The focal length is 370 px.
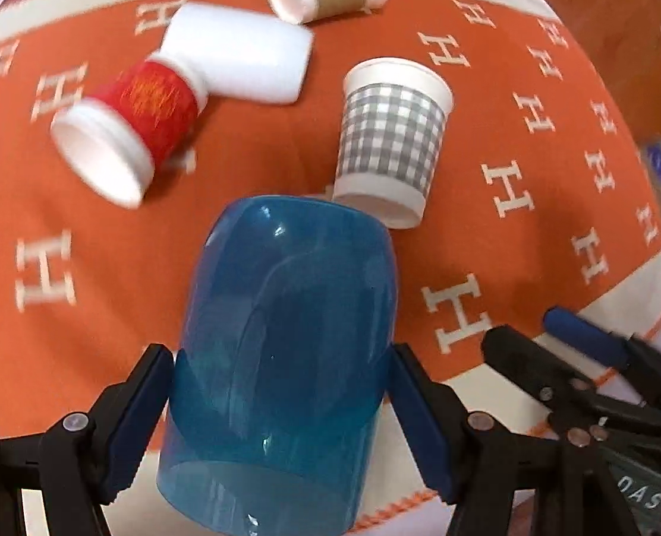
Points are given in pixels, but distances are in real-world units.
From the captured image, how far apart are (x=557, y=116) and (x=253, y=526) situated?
44.9 cm

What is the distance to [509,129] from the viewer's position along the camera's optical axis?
30.2cm

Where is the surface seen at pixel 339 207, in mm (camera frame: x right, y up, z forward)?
(3, 18, 110)

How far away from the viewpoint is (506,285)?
0.259 m

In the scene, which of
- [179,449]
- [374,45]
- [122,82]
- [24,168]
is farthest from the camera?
[374,45]

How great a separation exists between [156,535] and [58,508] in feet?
0.597

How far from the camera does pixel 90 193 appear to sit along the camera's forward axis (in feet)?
0.657

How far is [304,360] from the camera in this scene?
3.82 inches

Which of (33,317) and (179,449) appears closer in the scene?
(179,449)

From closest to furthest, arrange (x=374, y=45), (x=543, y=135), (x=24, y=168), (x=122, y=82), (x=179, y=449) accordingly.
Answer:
(x=179, y=449) < (x=122, y=82) < (x=24, y=168) < (x=374, y=45) < (x=543, y=135)

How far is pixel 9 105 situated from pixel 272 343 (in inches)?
12.20

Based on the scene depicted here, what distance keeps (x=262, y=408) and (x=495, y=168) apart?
0.278 meters

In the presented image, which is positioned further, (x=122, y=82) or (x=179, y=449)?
(x=122, y=82)

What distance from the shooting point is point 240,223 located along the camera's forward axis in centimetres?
10.6

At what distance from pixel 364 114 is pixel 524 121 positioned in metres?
0.220

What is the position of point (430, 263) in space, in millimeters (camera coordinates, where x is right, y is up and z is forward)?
(69, 2, 247)

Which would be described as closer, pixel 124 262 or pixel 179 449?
pixel 179 449

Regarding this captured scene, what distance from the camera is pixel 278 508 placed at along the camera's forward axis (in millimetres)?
89

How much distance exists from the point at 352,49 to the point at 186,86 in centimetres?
16.5

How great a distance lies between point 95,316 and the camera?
18.6cm

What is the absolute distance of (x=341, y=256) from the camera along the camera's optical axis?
0.105 meters

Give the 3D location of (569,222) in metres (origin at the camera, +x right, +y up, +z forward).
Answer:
(0.232, 0.040, 0.296)

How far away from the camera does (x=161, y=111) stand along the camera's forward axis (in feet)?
0.564
